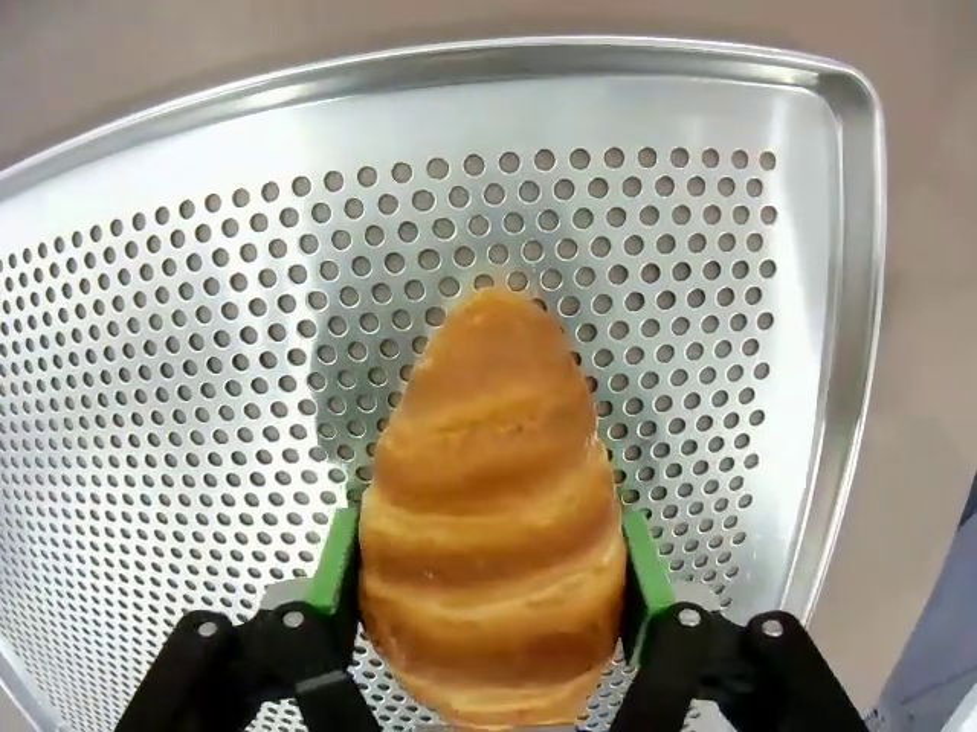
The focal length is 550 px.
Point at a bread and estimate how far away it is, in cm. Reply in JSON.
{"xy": [493, 545], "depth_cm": 10.2}
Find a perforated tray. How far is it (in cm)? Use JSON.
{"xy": [232, 266], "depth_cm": 12.8}
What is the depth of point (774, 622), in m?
0.09
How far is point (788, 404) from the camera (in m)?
0.14
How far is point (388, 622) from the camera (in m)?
0.11
